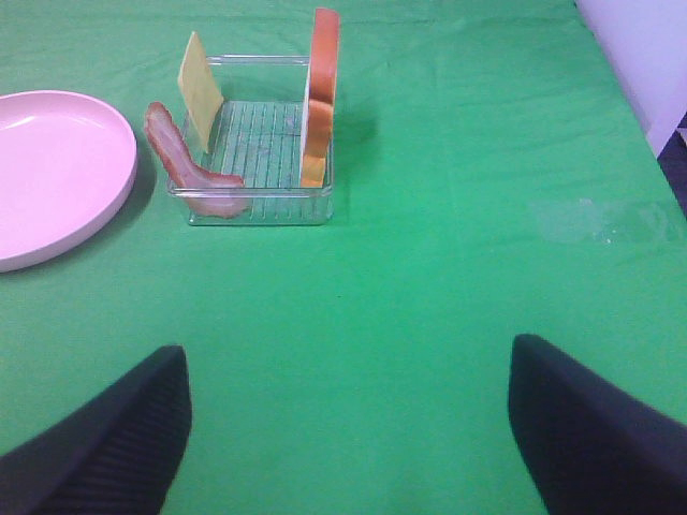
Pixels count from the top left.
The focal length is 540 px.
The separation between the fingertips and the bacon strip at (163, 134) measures 35.1 cm.
